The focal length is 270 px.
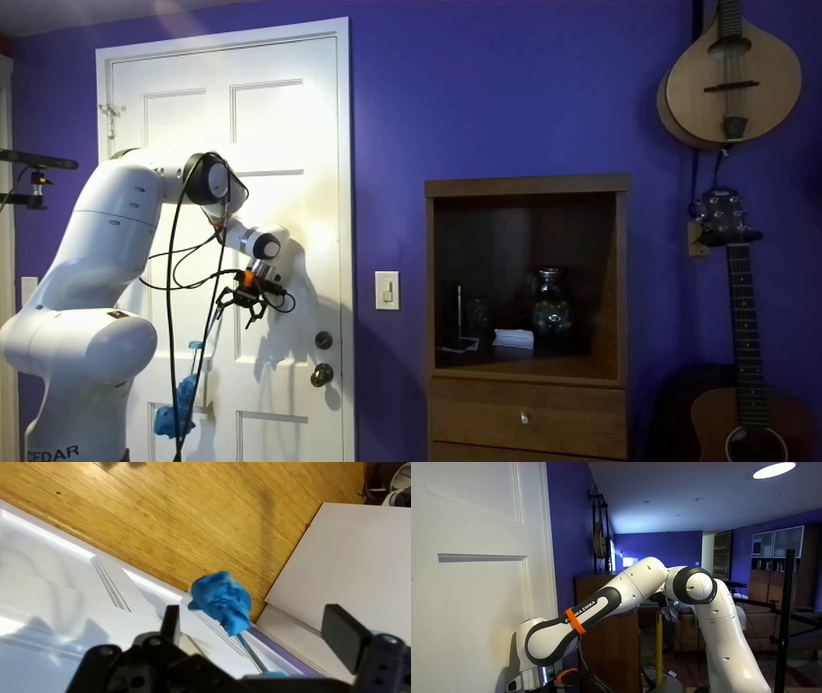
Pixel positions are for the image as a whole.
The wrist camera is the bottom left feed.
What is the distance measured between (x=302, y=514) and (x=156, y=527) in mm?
889

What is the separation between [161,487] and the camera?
4.025 ft

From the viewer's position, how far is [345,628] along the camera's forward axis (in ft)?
0.451

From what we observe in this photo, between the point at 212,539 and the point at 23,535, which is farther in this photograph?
the point at 212,539

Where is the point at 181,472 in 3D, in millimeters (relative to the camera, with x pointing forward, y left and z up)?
(1248, 108, 473)

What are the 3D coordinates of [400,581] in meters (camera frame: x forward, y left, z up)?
(1.136, -0.793, -0.019)

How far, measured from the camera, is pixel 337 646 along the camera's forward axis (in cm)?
14.7

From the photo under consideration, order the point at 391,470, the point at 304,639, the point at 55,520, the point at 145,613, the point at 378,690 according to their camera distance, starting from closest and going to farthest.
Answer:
the point at 378,690, the point at 145,613, the point at 55,520, the point at 304,639, the point at 391,470

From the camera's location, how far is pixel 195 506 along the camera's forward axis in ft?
4.356

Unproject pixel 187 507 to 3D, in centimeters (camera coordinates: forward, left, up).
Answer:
(131.0, 8.8, 33.1)

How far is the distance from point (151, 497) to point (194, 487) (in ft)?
0.703

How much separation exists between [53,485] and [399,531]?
145.2 cm

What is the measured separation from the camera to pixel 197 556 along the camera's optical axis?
141.1 cm

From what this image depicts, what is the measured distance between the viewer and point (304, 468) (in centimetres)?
155.3

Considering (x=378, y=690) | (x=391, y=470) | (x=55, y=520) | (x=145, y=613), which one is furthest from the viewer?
(x=391, y=470)

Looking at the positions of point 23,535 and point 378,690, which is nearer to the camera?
point 378,690

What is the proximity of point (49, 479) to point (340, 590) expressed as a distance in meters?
1.336

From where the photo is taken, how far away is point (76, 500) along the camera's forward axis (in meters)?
1.090

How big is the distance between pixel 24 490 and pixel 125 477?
374mm

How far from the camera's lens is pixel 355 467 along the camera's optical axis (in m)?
1.719

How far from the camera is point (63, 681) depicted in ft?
0.771

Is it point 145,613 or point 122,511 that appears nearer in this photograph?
point 145,613

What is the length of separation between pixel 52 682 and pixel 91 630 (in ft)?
0.412
